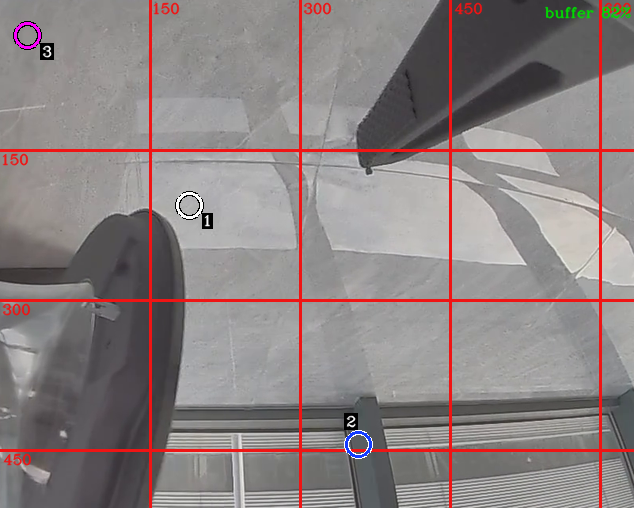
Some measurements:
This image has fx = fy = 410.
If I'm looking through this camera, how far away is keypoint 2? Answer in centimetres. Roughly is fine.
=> Approx. 134 centimeters.
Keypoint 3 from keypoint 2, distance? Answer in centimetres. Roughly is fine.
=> Approx. 141 centimeters.
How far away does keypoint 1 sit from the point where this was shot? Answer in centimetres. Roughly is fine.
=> Approx. 74 centimeters.
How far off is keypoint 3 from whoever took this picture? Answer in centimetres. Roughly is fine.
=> Approx. 47 centimeters.
